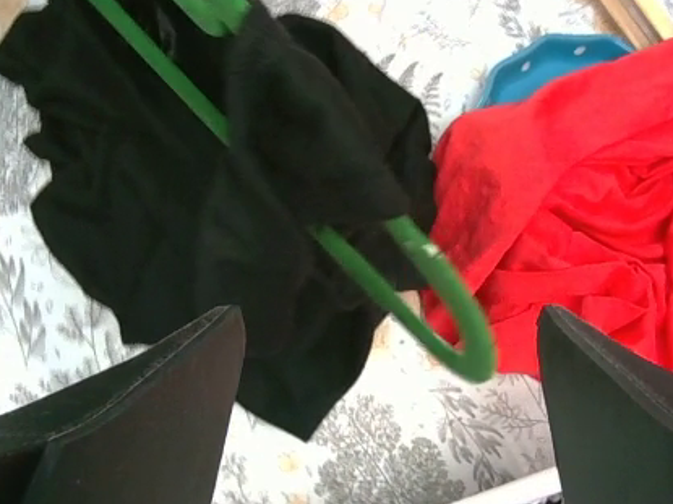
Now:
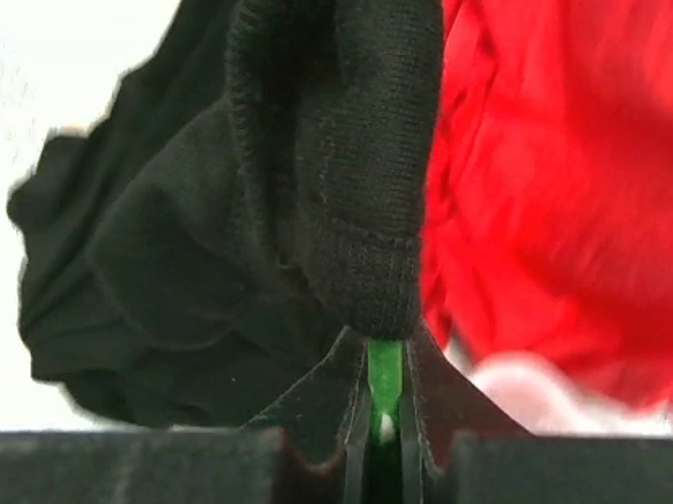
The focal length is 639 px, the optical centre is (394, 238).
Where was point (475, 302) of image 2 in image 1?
[658, 353]
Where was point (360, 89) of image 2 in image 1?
moved
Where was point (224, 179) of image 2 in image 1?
moved
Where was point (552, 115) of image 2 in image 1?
out of view
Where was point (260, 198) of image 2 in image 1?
moved
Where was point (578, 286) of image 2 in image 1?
out of view
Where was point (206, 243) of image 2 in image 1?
moved
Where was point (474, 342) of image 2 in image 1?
hidden
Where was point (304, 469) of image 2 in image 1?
on the gripper
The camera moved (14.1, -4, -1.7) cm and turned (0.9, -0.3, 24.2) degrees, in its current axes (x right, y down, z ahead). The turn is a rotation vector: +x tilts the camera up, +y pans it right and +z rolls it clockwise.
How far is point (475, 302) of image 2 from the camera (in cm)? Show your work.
Same point in image 1: (658, 353)
Lens distortion: small
Without the rotation = (658, 353) rotated by (-0.9, 0.3, -24.2) degrees = (688, 244)
Parallax in x = 688 − 475 = 213 px
Pixels from centre = 688 − 394 = 294 px
Depth = (focal length × move right − pixels from centre × move ahead) ÷ parallax = (639 × 14.1 − 294 × (-1.7)) ÷ 213 = (9009.9 − (-499.8)) ÷ 213 = 9509.7 ÷ 213 = 44.6 cm
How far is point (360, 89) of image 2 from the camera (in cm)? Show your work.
Same point in image 1: it moved, so can't triangulate
Estimated depth ≈ 8.5 cm
